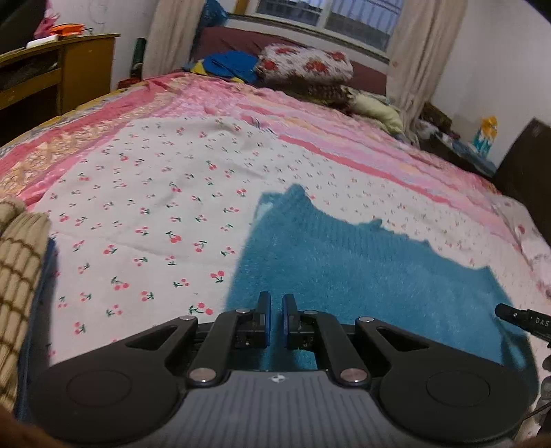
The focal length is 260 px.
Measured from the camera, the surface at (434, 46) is 50.5 inches away.
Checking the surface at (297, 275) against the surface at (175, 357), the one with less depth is the surface at (175, 357).
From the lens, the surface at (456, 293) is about 10.1 inches away.
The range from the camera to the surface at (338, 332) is 3.3 inches.
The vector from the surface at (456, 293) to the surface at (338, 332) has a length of 10.4 inches.
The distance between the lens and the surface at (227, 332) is 3.3 inches.
